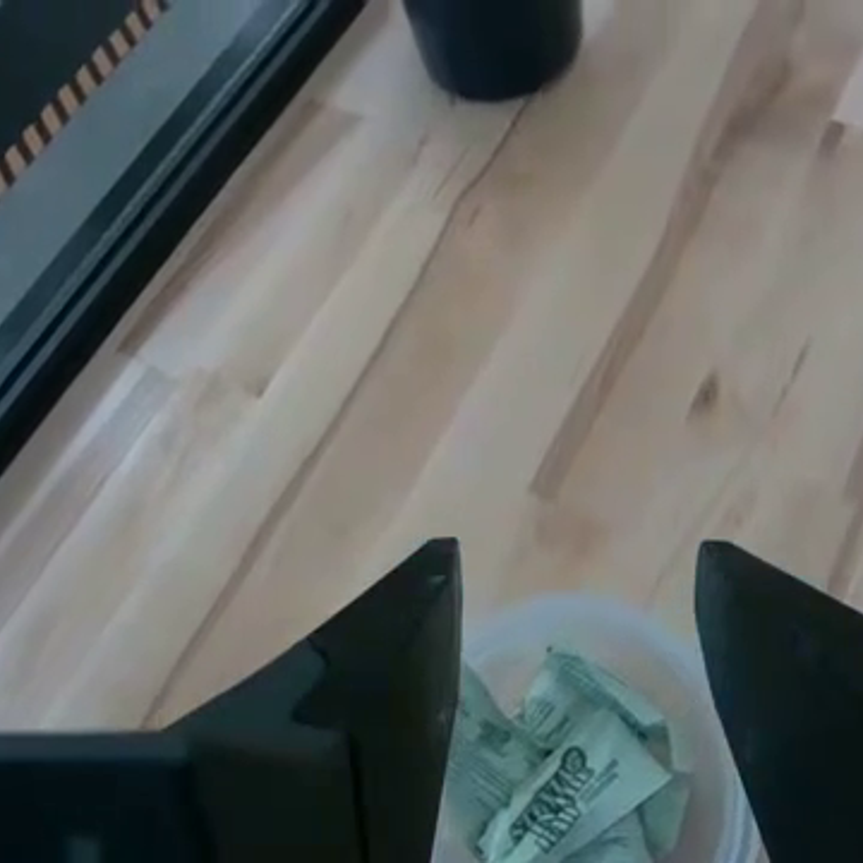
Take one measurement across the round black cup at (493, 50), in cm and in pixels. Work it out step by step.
Actual size: about 7.9 cm
Endpoints: (420, 50), (576, 50)
Size in the image = 576 - 420 = 156 px
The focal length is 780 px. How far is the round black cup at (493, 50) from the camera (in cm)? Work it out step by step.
Depth = focal length * actual size / size in the image = 780 * 7.9 / 156 = 39.5 cm
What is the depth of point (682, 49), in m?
0.392
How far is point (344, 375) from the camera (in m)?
0.348
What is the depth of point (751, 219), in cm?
34.4
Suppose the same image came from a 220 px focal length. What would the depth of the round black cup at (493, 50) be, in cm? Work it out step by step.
Depth = focal length * actual size / size in the image = 220 * 7.9 / 156 = 11.1 cm
